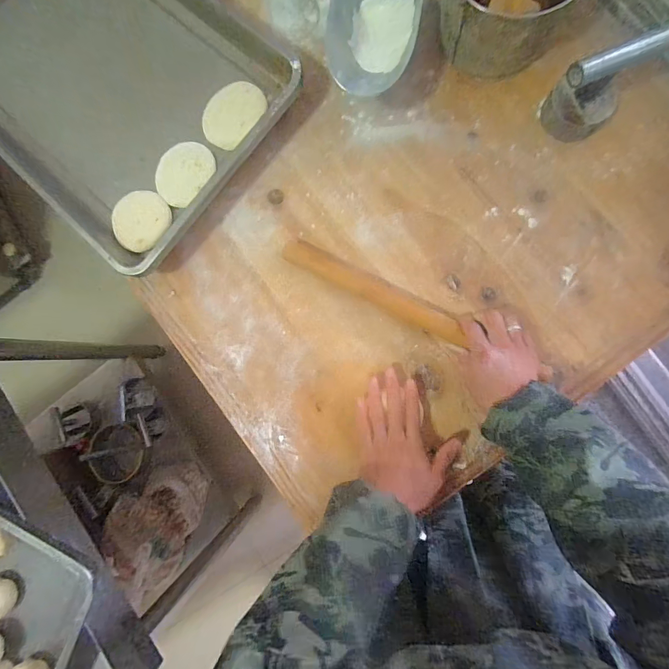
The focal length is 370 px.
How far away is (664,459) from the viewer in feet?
3.828

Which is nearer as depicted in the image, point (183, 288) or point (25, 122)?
point (183, 288)

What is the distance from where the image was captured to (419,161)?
1.795 feet

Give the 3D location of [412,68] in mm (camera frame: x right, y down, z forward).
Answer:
(117, -399, 557)

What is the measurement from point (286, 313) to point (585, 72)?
468 mm

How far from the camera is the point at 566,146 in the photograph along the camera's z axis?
0.520 meters

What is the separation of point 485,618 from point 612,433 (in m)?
0.260

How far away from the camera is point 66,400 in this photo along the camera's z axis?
1.202m

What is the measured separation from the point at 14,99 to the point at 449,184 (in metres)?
0.759

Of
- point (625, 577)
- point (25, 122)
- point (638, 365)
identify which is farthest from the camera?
point (638, 365)

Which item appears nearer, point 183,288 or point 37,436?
point 183,288

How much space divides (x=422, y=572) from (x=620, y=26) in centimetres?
86.5

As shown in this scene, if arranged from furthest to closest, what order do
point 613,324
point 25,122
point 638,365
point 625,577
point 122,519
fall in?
point 638,365, point 122,519, point 25,122, point 613,324, point 625,577

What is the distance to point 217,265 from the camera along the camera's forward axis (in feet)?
1.875

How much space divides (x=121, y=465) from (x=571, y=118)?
4.286 feet

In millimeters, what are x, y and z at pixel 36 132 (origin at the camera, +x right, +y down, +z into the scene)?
(-513, -348, 640)

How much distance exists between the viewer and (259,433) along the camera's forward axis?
1.826 ft

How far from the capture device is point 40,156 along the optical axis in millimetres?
625

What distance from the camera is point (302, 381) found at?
55.3 centimetres

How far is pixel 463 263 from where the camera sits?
531 millimetres

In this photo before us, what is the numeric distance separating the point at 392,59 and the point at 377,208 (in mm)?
197

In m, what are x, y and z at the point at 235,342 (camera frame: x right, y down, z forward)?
(-0.151, 0.013, 0.567)

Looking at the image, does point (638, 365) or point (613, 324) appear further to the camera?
point (638, 365)
